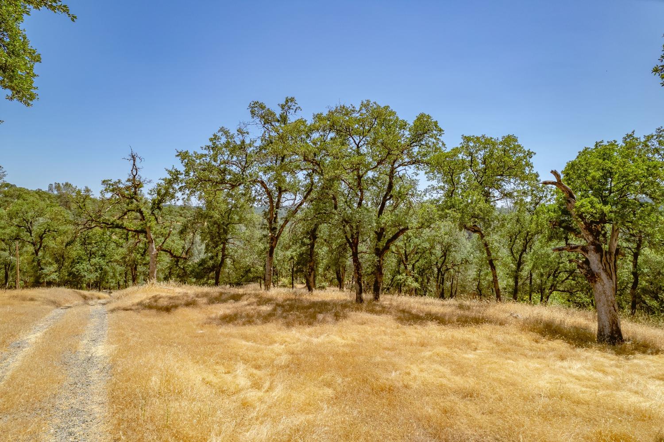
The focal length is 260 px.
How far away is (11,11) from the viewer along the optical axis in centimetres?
925

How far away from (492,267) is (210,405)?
23110 mm

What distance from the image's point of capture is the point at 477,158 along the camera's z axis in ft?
68.3

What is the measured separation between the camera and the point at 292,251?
2638cm

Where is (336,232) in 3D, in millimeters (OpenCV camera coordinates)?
(327, 809, 18188)

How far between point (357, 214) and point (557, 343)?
11707 mm

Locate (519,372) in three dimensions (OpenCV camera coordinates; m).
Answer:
(6.30, 5.09, 8.70)

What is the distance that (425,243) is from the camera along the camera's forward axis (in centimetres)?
3419

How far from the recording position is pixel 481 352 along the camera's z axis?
10727mm

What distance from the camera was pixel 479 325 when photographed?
14.2 m

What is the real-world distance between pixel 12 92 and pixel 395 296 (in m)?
27.8

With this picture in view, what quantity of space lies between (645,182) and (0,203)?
97931mm

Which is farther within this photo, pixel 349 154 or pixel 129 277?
pixel 129 277

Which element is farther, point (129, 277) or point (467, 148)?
point (129, 277)

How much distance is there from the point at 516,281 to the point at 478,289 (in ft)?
53.9

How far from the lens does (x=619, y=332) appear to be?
38.4 feet

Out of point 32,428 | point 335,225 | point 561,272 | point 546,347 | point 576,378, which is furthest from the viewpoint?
point 561,272

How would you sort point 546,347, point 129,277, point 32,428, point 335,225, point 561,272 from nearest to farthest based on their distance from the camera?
point 32,428
point 546,347
point 335,225
point 561,272
point 129,277

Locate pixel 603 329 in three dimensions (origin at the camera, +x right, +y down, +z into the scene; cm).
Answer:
(1251, 500, 1194)

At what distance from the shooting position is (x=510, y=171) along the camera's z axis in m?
19.5

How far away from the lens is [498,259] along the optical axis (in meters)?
22.1

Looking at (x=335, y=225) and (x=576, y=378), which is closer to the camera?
(x=576, y=378)

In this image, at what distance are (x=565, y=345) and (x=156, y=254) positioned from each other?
33.7 m
